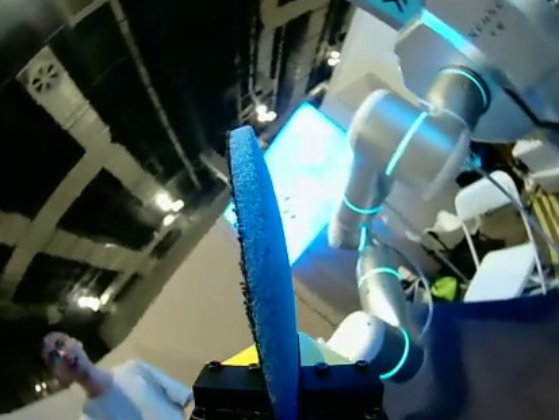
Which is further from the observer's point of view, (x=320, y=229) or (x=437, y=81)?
(x=320, y=229)

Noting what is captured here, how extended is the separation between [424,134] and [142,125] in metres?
4.524

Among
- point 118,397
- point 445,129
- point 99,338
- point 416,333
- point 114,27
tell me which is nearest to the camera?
point 445,129

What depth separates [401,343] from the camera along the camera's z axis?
402 millimetres

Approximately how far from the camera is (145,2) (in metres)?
2.526

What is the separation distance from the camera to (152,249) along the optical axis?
6005 mm

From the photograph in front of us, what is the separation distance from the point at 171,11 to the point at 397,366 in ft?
13.586

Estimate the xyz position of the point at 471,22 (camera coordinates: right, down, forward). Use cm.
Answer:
(29.3, -29.9, 29.7)

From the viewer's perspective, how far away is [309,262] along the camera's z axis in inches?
89.81

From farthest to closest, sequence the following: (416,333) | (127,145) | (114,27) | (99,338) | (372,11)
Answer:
(99,338)
(127,145)
(114,27)
(372,11)
(416,333)

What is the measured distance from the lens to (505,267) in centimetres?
101.4

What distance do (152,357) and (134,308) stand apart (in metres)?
4.204

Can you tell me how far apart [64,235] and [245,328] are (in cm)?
377.3

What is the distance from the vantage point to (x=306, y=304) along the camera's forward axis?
2262mm

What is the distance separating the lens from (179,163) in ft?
17.161

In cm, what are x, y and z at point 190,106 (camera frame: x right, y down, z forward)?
(-152.0, -176.6, 448.4)

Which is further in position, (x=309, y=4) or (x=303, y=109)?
(x=309, y=4)

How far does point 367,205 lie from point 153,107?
433.5cm

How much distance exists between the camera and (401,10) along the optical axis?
1.560 metres

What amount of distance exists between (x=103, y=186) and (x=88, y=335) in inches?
167.29

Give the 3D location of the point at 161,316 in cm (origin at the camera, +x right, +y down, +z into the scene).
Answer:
(-108.0, 95.1, 232.2)

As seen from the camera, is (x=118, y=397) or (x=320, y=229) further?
(x=320, y=229)

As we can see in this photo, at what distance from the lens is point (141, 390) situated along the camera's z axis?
2.740 ft
